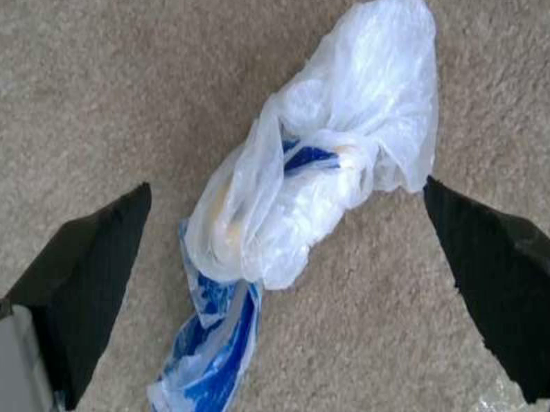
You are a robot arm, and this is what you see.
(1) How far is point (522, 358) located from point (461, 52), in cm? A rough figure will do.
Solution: Estimated: 17 cm.
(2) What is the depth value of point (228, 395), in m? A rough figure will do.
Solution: Roughly 0.18 m.
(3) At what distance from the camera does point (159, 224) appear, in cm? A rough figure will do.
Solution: About 19 cm from the camera.
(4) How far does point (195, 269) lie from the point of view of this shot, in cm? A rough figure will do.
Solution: That's 18 cm.
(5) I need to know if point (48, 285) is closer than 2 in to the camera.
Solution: nope
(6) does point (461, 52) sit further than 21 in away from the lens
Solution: nope
